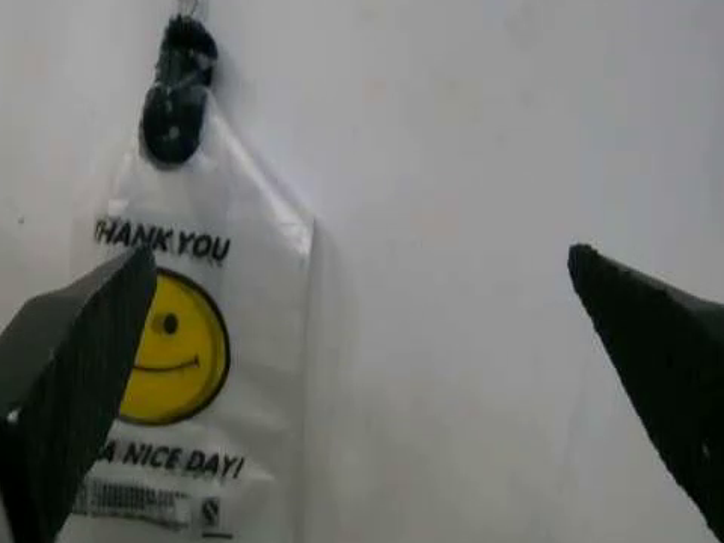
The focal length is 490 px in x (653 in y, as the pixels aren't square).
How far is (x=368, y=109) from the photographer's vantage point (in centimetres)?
44.4

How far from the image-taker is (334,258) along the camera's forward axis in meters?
0.465

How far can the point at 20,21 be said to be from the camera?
0.524 meters

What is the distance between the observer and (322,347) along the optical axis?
47.6 centimetres

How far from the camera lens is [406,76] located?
43.4 centimetres

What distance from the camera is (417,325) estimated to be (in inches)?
17.88

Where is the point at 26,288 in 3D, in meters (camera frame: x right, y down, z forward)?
(-0.413, 0.017, 0.559)

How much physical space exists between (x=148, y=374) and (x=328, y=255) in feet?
0.646

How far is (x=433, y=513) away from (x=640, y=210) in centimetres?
26.2

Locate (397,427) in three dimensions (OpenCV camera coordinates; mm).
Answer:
(32, 109, 468)

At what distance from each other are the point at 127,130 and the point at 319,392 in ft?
0.970

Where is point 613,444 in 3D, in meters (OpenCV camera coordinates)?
(0.205, 0.106, 0.427)

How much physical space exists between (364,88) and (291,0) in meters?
0.095

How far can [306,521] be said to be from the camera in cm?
49.6

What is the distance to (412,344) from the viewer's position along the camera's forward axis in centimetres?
45.7

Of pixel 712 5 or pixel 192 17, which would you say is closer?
pixel 712 5

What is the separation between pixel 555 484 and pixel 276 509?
0.255 meters

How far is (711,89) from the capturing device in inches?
15.16

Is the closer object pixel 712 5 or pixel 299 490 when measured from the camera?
pixel 712 5

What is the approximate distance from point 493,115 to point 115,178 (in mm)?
361
